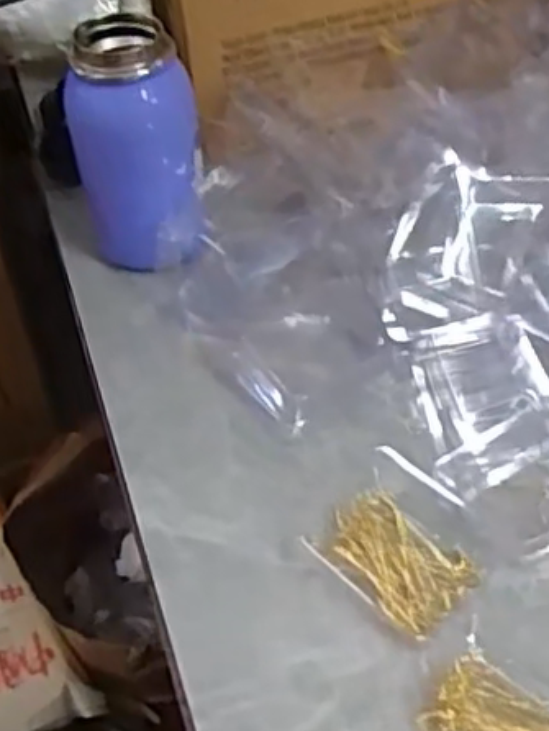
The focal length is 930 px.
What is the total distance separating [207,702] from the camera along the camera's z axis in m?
0.398

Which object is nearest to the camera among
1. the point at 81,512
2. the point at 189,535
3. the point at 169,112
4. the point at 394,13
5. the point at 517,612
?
the point at 517,612

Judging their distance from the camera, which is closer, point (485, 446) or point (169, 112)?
point (485, 446)

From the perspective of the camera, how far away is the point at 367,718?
387mm

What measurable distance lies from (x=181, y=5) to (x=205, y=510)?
0.338m

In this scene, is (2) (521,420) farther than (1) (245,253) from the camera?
No

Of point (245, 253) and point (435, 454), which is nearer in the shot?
point (435, 454)

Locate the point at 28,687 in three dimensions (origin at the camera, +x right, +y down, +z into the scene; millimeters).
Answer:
(-179, 235, 697)

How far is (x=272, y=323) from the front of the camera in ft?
1.816

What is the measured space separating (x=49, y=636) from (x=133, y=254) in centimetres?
31.9

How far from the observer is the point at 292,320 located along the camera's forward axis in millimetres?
552

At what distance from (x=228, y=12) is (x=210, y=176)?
109 millimetres

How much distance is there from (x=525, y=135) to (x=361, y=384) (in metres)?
0.209

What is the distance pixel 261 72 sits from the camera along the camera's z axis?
25.30 inches

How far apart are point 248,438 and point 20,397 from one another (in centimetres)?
44.3

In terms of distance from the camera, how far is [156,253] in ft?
1.902

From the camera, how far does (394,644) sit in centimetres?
40.8

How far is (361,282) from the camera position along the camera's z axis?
0.549 m

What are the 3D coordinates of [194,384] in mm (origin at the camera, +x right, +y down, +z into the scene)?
(-45, 10, 528)

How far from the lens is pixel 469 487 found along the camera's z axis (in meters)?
0.463

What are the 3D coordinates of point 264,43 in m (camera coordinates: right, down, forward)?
(-0.006, -0.218, 0.625)

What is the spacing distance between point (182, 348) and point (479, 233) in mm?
192

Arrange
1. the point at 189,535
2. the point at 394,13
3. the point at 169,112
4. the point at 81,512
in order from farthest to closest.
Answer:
the point at 81,512
the point at 394,13
the point at 169,112
the point at 189,535
